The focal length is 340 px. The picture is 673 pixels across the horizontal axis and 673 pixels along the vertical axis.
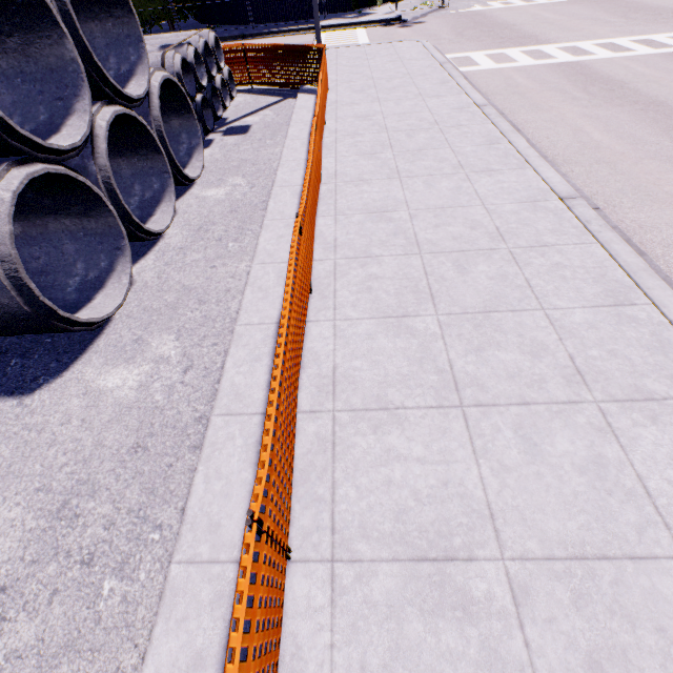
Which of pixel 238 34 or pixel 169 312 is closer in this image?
pixel 169 312

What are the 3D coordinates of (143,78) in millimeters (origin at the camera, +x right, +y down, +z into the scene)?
(-3338, -4465, 5820)

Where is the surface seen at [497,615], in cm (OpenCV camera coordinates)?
(108, 187, 226)

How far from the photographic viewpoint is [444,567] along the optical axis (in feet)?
8.05

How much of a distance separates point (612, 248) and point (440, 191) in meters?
2.79

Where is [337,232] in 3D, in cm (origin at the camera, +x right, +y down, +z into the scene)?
(1, -168, 545)

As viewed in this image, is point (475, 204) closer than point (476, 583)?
No

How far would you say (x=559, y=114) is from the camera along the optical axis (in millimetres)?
8820

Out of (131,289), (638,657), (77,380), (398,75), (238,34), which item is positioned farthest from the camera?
(238,34)

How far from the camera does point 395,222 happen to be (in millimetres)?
5523

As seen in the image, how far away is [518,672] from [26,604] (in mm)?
3580

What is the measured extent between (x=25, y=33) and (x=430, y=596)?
733 cm

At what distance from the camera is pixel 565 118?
8.60 meters

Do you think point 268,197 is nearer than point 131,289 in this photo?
No

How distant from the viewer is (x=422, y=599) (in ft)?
7.68

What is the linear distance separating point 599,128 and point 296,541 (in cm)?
1073

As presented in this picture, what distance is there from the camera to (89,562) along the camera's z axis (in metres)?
2.78

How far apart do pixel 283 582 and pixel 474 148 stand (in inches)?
322

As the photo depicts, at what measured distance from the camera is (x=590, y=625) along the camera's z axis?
7.19 feet

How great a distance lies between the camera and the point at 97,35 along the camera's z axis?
5.71m

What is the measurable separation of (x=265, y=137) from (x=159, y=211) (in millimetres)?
4199

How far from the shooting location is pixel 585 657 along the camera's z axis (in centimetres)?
210

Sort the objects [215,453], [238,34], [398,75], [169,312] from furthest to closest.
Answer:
[238,34]
[398,75]
[169,312]
[215,453]
